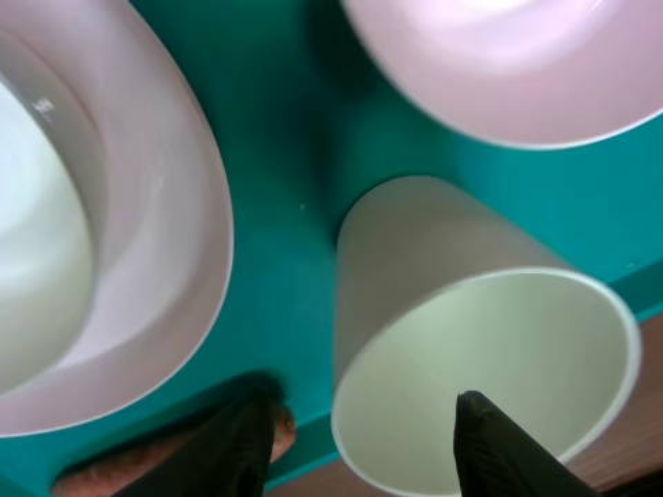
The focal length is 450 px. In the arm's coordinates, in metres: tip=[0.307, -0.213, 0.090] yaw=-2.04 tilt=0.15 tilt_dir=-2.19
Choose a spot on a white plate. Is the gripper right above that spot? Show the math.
White plate: pixel (75, 50)
Where the gripper would land: (354, 369)
Error right in the image ≈ -0.072 m
Error up in the image ≈ 0.064 m
Image right, in the arm's axes = (cos(yaw), sin(yaw)) = (cos(-2.04), sin(-2.04)) = (-0.452, -0.892)
Image up, in the arm's axes = (-sin(yaw), cos(yaw)) = (0.892, -0.452)
Move = error right * image right + error up * image up = -0.072 * (-0.452, -0.892) + 0.064 * (0.892, -0.452) = (0.090, 0.035) m
New position = tip + move = (0.307, -0.213) + (0.090, 0.035) = (0.397, -0.178) m
Distance to move = sqrt(0.090^2 + 0.035^2) = 0.097 m
Lined up (within 0.02 m)? 0.097 >= 0.02, so no
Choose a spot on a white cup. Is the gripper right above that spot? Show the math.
White cup: pixel (421, 261)
Where the gripper would land: (354, 369)
Error right in the image ≈ 0.019 m
Error up in the image ≈ 0.021 m
Image right, in the arm's axes = (cos(yaw), sin(yaw)) = (cos(-2.04), sin(-2.04)) = (-0.452, -0.892)
Image up, in the arm's axes = (-sin(yaw), cos(yaw)) = (0.892, -0.452)
Move = error right * image right + error up * image up = 0.019 * (-0.452, -0.892) + 0.021 * (0.892, -0.452) = (0.010, -0.026) m
New position = tip + move = (0.307, -0.213) + (0.010, -0.026) = (0.317, -0.239) m
Distance to move = sqrt(0.010^2 + (-0.026)^2) = 0.028 m
Lined up (within 0.02 m)? 0.028 >= 0.02, so no
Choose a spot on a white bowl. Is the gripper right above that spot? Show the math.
White bowl: pixel (540, 89)
Where the gripper would land: (354, 369)
Error right in the image ≈ 0.064 m
Error up in the image ≈ 0.055 m
Image right, in the arm's axes = (cos(yaw), sin(yaw)) = (cos(-2.04), sin(-2.04)) = (-0.452, -0.892)
Image up, in the arm's axes = (-sin(yaw), cos(yaw)) = (0.892, -0.452)
Move = error right * image right + error up * image up = 0.064 * (-0.452, -0.892) + 0.055 * (0.892, -0.452) = (0.020, -0.082) m
New position = tip + move = (0.307, -0.213) + (0.020, -0.082) = (0.327, -0.295) m
Distance to move = sqrt(0.020^2 + (-0.082)^2) = 0.084 m
Lined up (within 0.02 m)? 0.084 >= 0.02, so no
